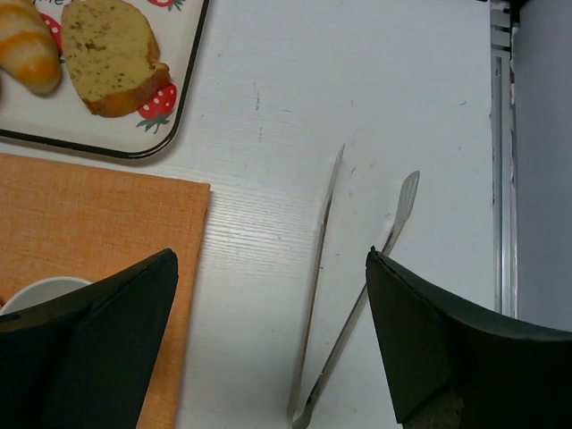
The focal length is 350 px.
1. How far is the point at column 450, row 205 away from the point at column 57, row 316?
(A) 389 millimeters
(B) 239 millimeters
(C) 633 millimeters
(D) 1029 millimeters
(A) 389 millimeters
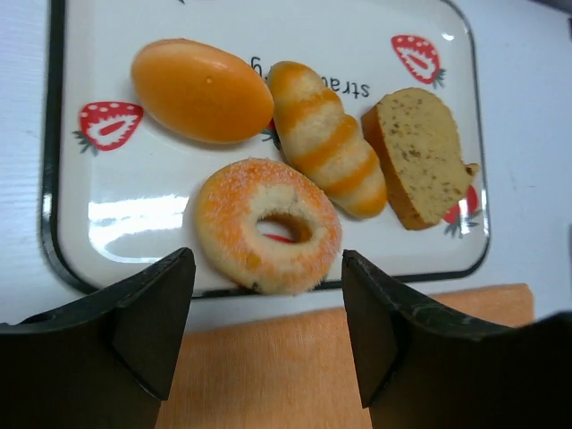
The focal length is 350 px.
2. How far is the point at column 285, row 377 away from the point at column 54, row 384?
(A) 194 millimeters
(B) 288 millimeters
(A) 194 millimeters
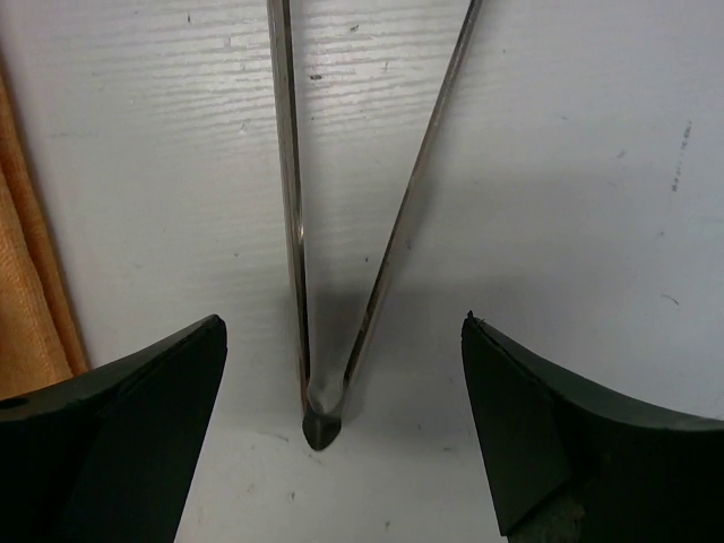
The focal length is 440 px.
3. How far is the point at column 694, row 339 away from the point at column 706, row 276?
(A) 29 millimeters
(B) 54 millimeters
(A) 29 millimeters
